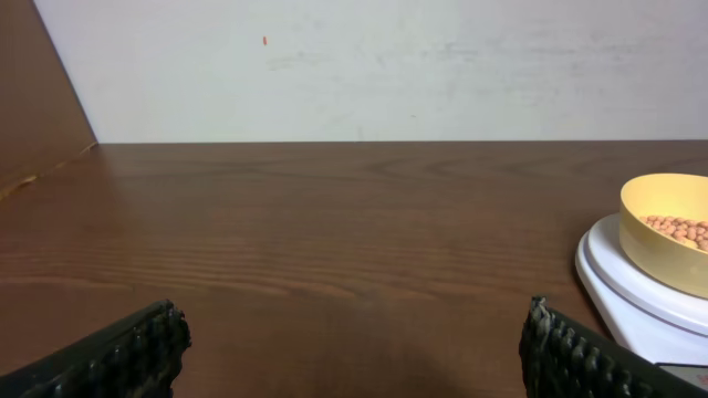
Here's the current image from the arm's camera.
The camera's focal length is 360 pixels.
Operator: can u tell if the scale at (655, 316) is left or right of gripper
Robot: right
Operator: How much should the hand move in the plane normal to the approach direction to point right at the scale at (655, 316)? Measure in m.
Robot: right: 0.214, then down: 0.116
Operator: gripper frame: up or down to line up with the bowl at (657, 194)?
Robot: down
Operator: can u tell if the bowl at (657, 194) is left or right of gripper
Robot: right
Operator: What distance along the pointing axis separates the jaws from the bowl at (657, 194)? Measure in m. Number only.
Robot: 0.211
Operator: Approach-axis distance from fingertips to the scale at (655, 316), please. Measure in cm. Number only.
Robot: 12.2
